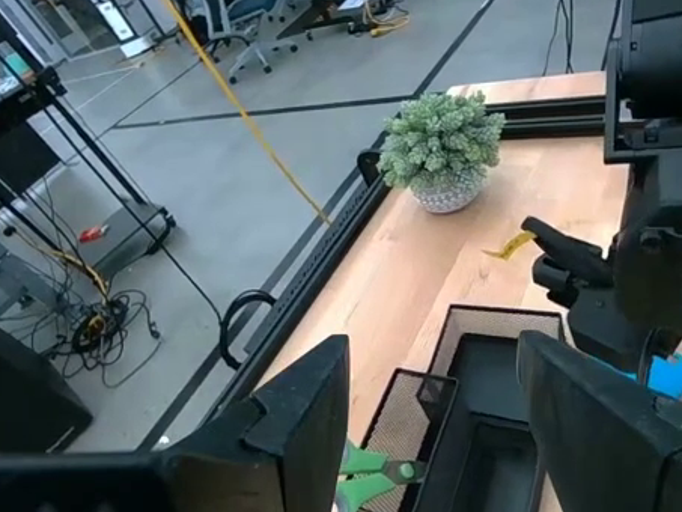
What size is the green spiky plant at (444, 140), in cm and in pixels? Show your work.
Actual size ≈ 13.8 cm
Edges: (385, 143), (499, 139)
Size in pixels = √((499 - 385)² + (143 - 139)²) = 114 px
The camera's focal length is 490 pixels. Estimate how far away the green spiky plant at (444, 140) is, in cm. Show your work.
Depth = focal length × actual size / size in pixels = 490 × 13.8 / 114 = 59.3 cm
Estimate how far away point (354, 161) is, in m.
2.69
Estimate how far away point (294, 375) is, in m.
0.08
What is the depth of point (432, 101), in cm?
58.5
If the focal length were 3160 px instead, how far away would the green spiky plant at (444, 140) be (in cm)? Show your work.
Depth = focal length × actual size / size in pixels = 3160 × 13.8 / 114 = 382.5 cm
